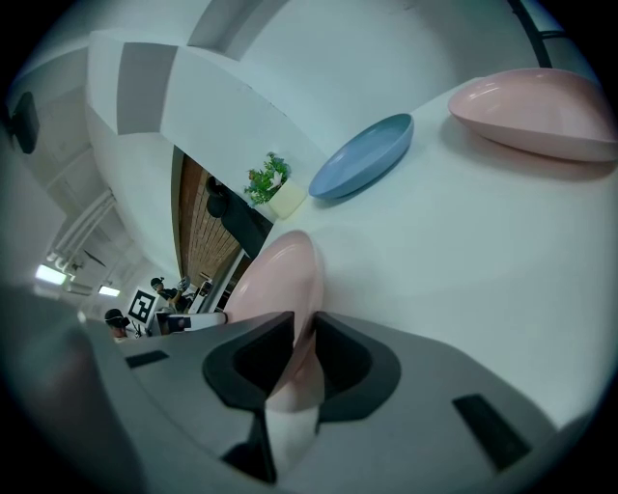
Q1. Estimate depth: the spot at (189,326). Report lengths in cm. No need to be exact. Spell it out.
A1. nineteen centimetres

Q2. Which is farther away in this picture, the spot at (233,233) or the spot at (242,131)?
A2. the spot at (233,233)

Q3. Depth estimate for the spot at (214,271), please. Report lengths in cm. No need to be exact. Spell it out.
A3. two hundred twenty-five centimetres

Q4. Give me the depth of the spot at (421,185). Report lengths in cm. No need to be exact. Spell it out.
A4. thirteen centimetres

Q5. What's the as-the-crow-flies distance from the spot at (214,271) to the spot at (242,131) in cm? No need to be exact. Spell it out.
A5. two hundred forty-seven centimetres

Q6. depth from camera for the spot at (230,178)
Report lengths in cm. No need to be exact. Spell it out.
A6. fifty-six centimetres

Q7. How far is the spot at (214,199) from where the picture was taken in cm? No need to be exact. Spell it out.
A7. seventy-one centimetres

